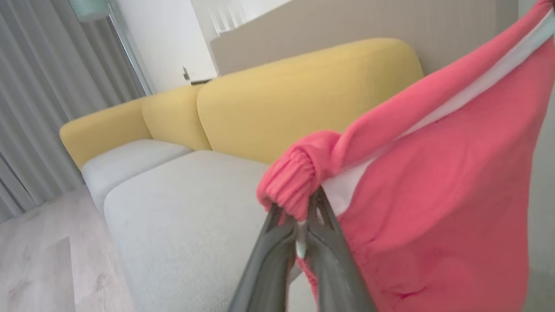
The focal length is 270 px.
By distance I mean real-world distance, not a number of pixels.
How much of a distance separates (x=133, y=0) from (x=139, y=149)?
128.3 centimetres

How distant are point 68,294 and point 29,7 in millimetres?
2768

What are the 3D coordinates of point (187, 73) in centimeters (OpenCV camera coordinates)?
(-67.0, -61.7, 210.8)

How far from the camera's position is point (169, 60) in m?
2.259

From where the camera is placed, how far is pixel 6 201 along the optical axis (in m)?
2.576

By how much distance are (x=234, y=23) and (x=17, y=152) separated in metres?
2.464

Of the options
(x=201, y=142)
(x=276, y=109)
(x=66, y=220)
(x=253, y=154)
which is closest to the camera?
(x=276, y=109)

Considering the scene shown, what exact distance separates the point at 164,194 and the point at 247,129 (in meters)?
0.410

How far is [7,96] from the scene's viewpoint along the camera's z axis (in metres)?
2.545

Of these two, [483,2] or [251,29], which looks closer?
[483,2]

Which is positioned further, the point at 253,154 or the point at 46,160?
the point at 46,160

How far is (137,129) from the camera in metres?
2.413

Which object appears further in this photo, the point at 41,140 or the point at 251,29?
the point at 41,140

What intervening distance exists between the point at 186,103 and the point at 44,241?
4.525 feet

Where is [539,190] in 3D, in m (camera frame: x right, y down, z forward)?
(0.471, 0.061, 0.436)

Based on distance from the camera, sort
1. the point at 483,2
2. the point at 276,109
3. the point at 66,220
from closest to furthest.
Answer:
the point at 483,2 < the point at 276,109 < the point at 66,220

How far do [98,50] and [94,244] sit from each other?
7.382 feet

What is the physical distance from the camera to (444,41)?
0.733 meters

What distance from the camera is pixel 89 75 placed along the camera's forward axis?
2904mm

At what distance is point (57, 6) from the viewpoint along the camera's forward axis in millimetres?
2712

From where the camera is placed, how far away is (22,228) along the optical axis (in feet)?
7.273

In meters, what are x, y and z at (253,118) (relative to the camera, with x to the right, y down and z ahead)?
(-0.090, -0.146, 1.076)

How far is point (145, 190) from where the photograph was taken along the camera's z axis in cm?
108.2
